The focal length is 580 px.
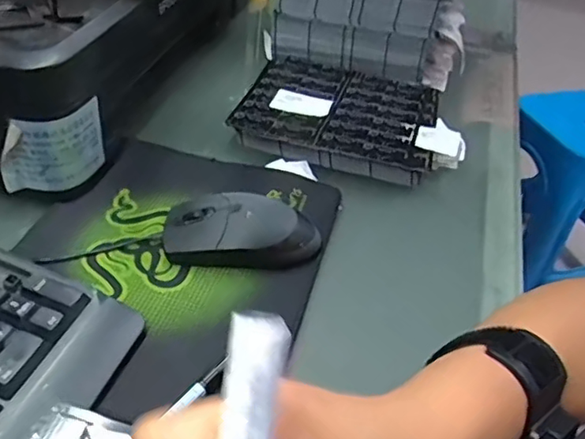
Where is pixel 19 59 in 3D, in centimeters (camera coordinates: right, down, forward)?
(-18.3, -10.7, 39.1)

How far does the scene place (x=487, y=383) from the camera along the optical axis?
268 millimetres

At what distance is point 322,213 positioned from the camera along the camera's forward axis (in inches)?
18.83

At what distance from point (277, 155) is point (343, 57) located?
17.5 centimetres

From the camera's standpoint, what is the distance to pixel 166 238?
41.6cm

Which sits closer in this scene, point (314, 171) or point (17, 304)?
point (17, 304)

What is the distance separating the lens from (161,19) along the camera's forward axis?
57.9cm

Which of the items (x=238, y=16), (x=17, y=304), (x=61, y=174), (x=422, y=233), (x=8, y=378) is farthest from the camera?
(x=238, y=16)

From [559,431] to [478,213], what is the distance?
10.20 inches

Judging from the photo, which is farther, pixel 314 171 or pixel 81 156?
pixel 314 171

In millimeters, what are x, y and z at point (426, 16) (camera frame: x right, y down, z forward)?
(141, -213, 611)

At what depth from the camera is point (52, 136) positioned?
1.364ft

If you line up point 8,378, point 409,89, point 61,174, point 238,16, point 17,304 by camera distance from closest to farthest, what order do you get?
point 8,378 → point 17,304 → point 61,174 → point 409,89 → point 238,16

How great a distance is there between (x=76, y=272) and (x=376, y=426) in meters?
0.266

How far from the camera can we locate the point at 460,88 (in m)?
0.695

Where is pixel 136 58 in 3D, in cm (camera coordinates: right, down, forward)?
(-14.5, -15.0, 54.3)

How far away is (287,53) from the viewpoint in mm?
648

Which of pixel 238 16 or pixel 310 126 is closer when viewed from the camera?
pixel 310 126

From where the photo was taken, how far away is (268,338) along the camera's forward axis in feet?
0.521

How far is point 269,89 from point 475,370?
1.259 feet

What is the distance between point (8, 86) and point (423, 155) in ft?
1.111

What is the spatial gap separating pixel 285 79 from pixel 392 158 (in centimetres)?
16.2

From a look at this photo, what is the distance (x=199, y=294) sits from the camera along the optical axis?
39.9 centimetres
